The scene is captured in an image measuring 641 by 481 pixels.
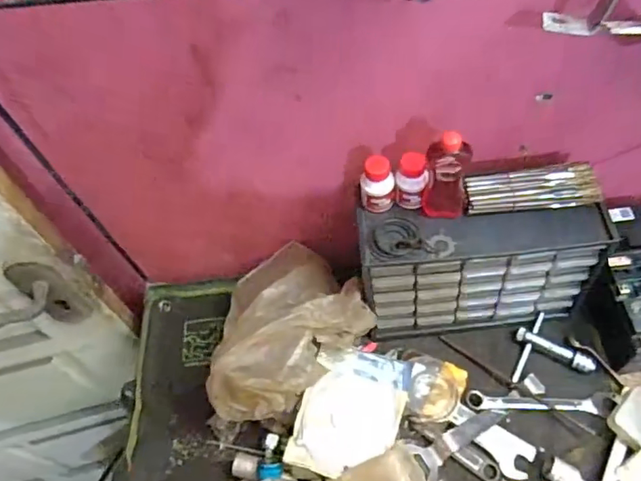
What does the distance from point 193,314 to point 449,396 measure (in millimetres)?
459

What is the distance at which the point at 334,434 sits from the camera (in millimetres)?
661

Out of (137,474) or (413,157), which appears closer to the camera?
(413,157)

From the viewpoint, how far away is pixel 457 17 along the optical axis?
0.514 metres

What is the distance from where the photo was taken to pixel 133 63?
563 millimetres

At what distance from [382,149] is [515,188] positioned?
170 mm

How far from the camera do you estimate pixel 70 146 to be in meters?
0.640

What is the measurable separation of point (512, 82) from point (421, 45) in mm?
122

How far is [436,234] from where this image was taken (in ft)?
2.037

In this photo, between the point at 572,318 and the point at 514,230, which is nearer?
the point at 514,230

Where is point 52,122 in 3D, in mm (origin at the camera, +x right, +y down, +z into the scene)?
(-286, -127, 605)

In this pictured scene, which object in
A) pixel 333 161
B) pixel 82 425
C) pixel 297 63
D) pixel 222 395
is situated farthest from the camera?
pixel 82 425

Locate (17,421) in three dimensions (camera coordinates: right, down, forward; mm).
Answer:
(-546, 327, 1040)

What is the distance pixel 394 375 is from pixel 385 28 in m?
0.428

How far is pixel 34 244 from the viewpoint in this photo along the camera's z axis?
2.144ft

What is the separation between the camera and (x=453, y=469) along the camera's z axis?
0.666m

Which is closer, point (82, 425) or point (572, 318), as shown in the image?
point (572, 318)

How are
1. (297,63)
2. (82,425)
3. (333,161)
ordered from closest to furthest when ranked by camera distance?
(297,63)
(333,161)
(82,425)

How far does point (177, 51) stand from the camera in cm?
55.3

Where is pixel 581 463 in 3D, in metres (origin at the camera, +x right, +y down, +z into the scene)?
(0.324, 0.277, 0.639)

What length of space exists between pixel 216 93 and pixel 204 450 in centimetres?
46.5

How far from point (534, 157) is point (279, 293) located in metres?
0.378

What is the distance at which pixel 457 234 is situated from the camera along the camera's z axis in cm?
61.8
